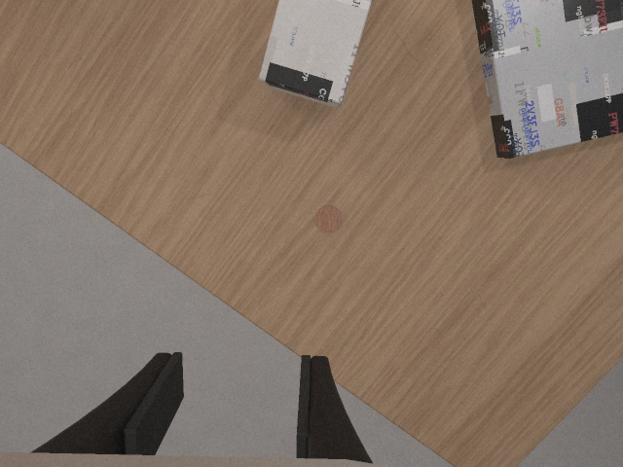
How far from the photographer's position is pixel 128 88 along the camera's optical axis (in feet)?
1.162

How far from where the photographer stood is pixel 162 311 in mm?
1286

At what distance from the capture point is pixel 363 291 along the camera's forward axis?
0.380 metres

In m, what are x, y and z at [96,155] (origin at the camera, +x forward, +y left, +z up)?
(0.364, 0.161, 0.059)

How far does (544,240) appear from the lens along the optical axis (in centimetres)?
36.8

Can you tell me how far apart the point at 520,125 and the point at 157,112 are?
25.6 cm

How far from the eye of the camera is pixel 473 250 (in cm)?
37.1

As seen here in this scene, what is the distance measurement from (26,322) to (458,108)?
1.328 meters

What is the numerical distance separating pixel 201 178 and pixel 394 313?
7.18 inches

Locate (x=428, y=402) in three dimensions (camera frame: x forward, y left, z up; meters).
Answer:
(0.397, -0.096, -0.138)

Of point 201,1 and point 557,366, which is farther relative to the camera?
point 557,366

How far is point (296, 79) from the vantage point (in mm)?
297

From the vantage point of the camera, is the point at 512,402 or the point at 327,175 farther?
the point at 512,402

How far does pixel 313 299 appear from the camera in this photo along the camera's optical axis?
382 mm

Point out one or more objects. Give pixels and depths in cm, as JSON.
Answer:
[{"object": "coin", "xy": [328, 219], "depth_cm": 36.7}, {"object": "box", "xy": [313, 48], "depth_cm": 29.3}]

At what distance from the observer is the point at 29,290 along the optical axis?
1.283 meters

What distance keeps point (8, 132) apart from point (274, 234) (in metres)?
0.212
